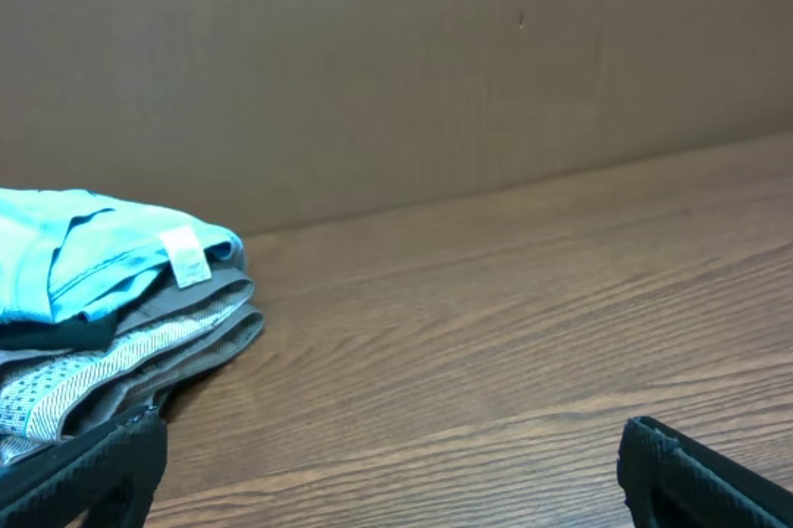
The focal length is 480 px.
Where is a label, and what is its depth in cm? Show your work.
Pixel: (181, 242)
Opposite edges: (176, 229), (195, 281)
Span in the image = √((195 - 176)² + (281 - 229)²) = 55 px
Actual span ≈ 4.5 cm
Distance from the camera = focal length × actual span / span in the image = 480 × 4.5 / 55 = 39.3 cm
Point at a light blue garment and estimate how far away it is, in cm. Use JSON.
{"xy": [44, 255], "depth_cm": 30.8}
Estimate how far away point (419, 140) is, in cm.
58.4
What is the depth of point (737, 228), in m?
0.471
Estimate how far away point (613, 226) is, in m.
0.509
